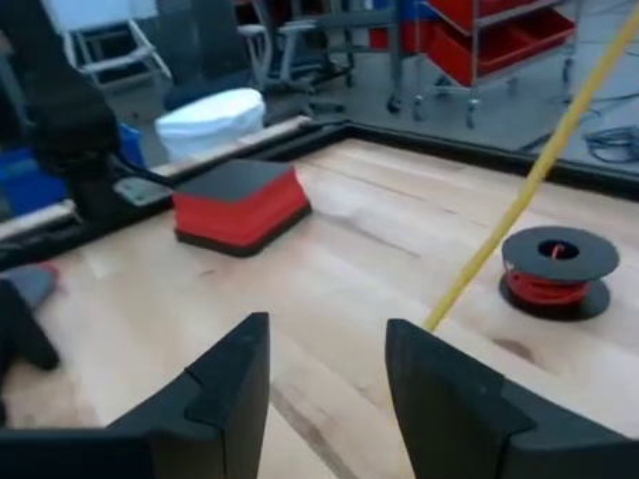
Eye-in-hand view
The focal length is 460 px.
(1) From the camera's view, to reach the small red spool, which way must the red block at [241, 202] travel horizontally?
1) left
2) right
Solution: 2) right
(2) Select farther or closer: relative to the camera, which way must the small red spool move to reach the red block at [241, 202]?
1) closer
2) farther
Solution: 2) farther
(3) Considering the gripper fingers open to 300 millimetres, is the red block at [241, 202] narrow enough to fit between them?
1) Yes
2) No
Solution: 1) Yes
